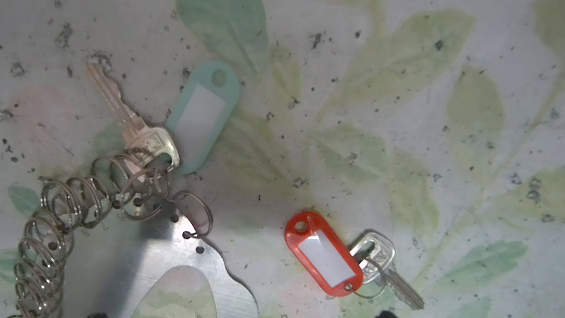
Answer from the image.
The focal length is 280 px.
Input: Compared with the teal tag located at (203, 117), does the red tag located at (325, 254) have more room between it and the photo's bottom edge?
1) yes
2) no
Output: 2
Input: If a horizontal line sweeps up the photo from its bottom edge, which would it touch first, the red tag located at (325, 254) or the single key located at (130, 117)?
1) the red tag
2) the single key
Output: 1
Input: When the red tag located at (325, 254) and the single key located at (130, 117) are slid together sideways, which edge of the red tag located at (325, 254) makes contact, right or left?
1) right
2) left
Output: 2
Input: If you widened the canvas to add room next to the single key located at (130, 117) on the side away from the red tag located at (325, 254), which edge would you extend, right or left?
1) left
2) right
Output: 1
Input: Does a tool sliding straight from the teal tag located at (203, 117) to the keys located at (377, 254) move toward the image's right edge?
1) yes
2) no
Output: 1
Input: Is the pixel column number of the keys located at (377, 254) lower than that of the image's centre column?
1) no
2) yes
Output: 1
